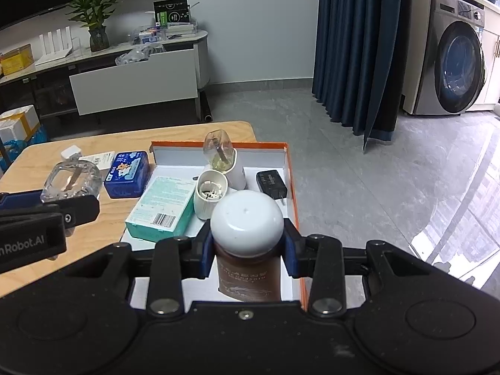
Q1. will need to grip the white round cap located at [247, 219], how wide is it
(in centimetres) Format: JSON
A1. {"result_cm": 3}

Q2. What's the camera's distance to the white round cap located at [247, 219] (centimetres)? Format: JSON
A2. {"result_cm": 11}

